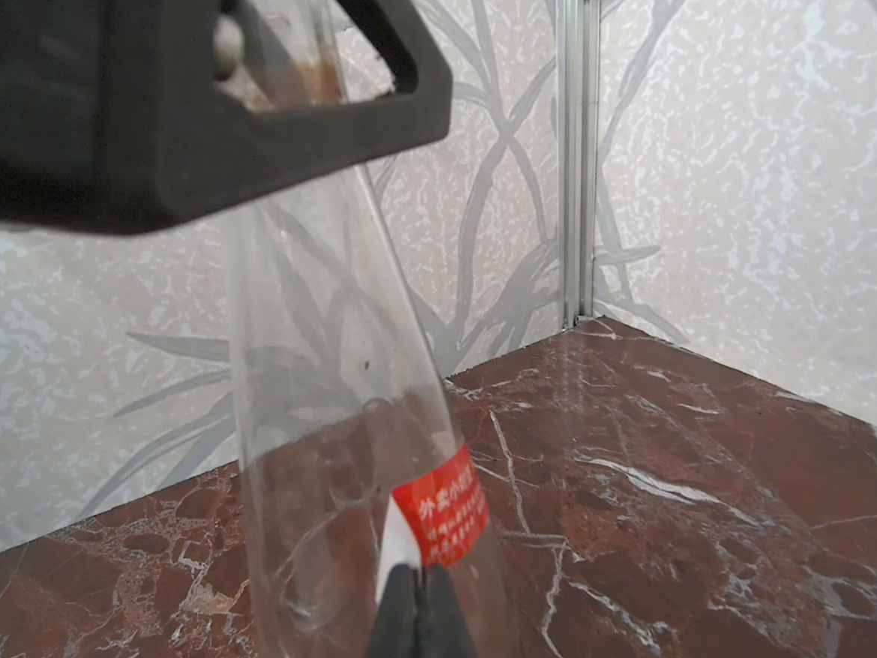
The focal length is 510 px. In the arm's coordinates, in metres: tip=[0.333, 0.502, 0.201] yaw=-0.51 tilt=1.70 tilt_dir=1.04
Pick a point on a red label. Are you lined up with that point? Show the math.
Red label: at (447, 505)
Where the gripper would land, going straight down: (418, 585)
Gap right in the image ≈ 0.006 m
Gap up in the image ≈ 0.006 m
Image right, in the arm's axes = (cos(yaw), sin(yaw)) = (cos(-0.51), sin(-0.51)) = (0.873, -0.488)
Image up, in the arm's axes = (-sin(yaw), cos(yaw)) = (0.488, 0.873)
Move = gap right * image right + gap up * image up = 0.006 * (0.873, -0.488) + 0.006 * (0.488, 0.873) = (0.008, 0.002) m
New position = tip + move = (0.333, 0.502) + (0.008, 0.002) = (0.341, 0.504) m
Distance to move = sqrt(0.008^2 + 0.002^2) = 0.008 m
Lined up (within 0.02 m)? 0.008 < 0.02, so yes
